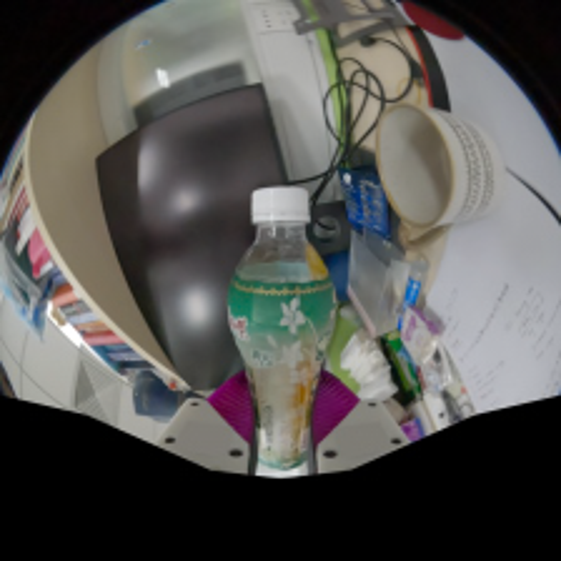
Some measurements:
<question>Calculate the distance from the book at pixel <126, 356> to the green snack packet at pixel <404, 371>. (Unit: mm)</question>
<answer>666</answer>
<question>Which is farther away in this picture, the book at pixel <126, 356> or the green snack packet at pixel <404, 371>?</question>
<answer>book</answer>
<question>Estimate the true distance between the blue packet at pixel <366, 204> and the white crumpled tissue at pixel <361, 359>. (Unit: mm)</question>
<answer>270</answer>
